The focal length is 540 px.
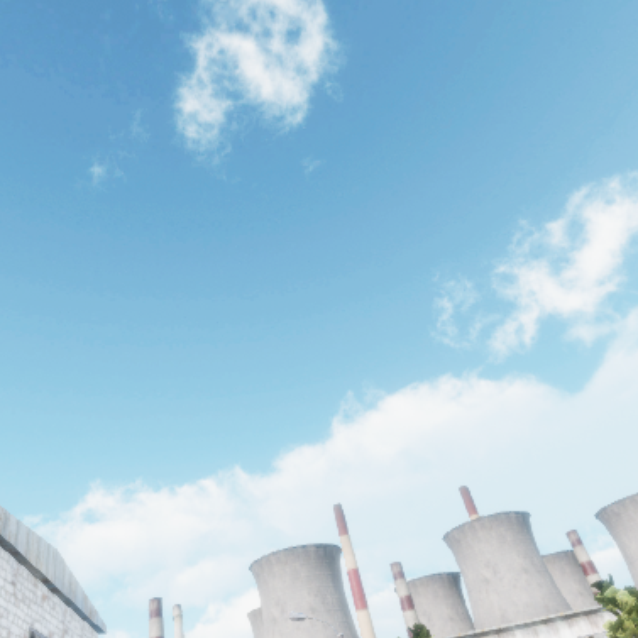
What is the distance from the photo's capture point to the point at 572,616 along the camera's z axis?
164ft

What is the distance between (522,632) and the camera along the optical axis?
48668 millimetres

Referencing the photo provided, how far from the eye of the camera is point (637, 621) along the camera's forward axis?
3382cm

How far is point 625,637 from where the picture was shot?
3319cm

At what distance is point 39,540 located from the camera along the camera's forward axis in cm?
1743

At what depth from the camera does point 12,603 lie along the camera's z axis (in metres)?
15.3
